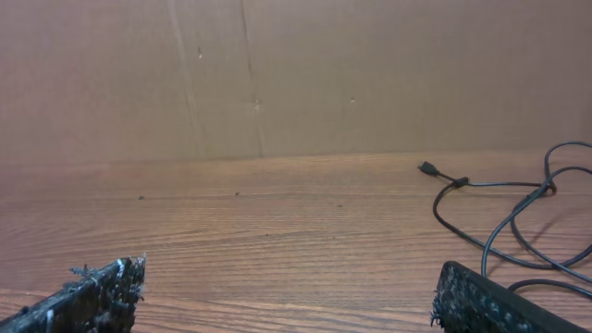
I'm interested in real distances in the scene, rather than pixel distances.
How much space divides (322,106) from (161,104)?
34.8 centimetres

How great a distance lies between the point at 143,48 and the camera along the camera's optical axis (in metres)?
0.604

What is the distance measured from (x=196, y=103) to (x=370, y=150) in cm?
38.0

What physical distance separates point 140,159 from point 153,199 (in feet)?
0.731

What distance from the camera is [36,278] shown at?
0.378 meters

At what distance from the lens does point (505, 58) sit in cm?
52.0

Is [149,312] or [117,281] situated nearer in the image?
[117,281]

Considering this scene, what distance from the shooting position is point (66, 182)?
25.39 inches

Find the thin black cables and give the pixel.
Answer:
[460, 181]

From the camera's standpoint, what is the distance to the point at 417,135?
1.959 feet

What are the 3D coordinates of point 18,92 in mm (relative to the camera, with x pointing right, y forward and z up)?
(-634, 687, 169)

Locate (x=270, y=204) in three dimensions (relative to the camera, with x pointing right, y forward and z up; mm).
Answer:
(-37, 485, -64)

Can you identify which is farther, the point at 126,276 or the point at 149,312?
the point at 149,312

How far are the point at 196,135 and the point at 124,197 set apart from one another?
19.6 cm

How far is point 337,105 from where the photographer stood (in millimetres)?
596

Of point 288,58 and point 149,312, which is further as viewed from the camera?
point 288,58

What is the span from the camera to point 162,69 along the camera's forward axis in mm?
617

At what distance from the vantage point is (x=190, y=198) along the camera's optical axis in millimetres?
527
